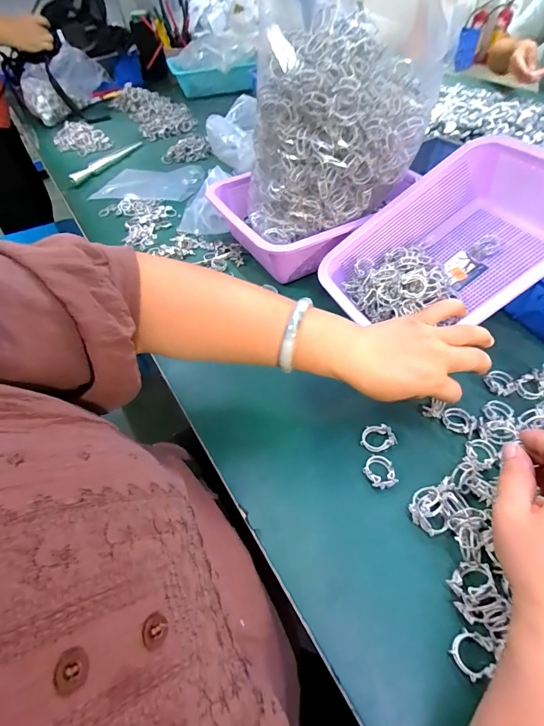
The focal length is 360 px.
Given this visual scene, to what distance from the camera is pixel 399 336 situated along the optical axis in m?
0.30

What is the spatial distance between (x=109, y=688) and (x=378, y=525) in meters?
0.22

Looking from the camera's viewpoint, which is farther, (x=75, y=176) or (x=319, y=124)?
(x=75, y=176)

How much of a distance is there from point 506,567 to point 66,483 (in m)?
0.25

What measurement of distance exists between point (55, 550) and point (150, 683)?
73 mm

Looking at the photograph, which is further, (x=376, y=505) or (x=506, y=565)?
(x=376, y=505)

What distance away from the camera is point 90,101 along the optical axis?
101.1 cm

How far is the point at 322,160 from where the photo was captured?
1.282 ft

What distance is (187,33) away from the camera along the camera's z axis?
1.06 m

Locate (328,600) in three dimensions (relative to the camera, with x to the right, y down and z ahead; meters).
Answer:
(0.043, 0.182, 0.273)

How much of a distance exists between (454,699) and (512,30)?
58.04 inches

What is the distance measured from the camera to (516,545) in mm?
207

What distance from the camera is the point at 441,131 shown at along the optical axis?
732mm

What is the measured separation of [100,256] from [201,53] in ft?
3.70

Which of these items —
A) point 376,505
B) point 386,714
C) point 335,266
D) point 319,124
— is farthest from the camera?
point 335,266

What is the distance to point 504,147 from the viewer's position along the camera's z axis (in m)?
0.41

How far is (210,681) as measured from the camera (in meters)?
0.17

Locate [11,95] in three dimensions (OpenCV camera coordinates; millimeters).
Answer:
(-761, -780, 1048)

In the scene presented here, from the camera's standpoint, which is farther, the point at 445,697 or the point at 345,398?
the point at 345,398

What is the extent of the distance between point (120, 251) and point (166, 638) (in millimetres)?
249

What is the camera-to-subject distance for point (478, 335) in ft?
0.98

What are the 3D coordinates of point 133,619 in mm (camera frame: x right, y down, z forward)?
(-65, 120, 167)

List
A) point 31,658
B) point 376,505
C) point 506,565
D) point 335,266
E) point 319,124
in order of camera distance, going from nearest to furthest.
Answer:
1. point 31,658
2. point 506,565
3. point 376,505
4. point 319,124
5. point 335,266
